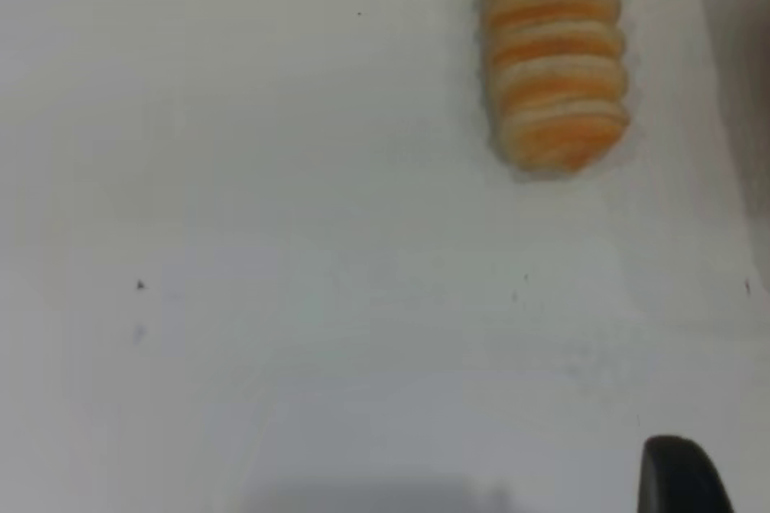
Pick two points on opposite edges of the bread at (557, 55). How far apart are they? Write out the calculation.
Actual size: about 6.5 cm
Edges: (481, 58), (624, 53)
Size in pixels = sqrt((624 - 481)^2 + (58 - 53)^2) = 143 px
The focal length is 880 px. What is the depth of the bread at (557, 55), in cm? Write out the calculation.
Depth = focal length * actual size / size in pixels = 880 * 6.5 / 143 = 40.0 cm
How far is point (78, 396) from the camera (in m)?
0.375
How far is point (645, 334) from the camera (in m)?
0.402
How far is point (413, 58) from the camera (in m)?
0.425
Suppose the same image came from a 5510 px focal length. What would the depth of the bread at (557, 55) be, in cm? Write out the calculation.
Depth = focal length * actual size / size in pixels = 5510 * 6.5 / 143 = 250.5 cm
